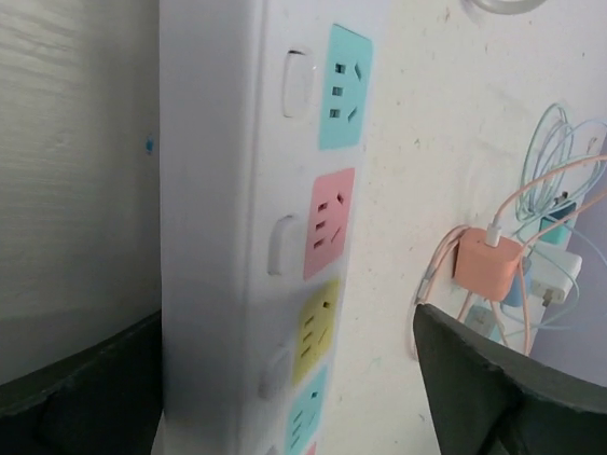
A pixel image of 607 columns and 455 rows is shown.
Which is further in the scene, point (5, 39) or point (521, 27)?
point (521, 27)

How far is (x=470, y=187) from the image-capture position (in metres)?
0.31

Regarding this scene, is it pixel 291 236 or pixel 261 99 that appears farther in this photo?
pixel 291 236

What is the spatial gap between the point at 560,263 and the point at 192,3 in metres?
0.51

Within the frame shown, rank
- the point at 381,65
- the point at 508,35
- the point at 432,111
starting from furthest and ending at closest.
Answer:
1. the point at 508,35
2. the point at 432,111
3. the point at 381,65

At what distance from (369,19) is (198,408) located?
127mm

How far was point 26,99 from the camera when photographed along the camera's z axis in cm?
10.5

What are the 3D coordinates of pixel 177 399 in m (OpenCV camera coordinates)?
(-0.038, 0.052, 0.127)

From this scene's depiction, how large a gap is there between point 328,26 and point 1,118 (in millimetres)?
82

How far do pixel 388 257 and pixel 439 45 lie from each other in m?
0.12

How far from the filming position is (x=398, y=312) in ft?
0.93

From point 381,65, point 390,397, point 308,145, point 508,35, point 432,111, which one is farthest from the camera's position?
point 390,397

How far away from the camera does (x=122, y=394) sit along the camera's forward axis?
102mm

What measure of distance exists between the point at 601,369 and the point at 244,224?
831 mm

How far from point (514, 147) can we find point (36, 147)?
35.5cm

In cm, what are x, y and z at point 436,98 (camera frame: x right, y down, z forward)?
(7.6, -7.4, 24.0)

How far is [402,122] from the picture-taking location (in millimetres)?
223

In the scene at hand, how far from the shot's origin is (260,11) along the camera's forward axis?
0.288ft

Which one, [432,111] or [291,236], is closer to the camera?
[291,236]

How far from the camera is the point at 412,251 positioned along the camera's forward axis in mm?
273

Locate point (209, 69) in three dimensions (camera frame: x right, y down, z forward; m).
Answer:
(-0.021, -0.035, 0.094)

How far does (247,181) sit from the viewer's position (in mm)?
98

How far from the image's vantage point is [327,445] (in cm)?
26.7
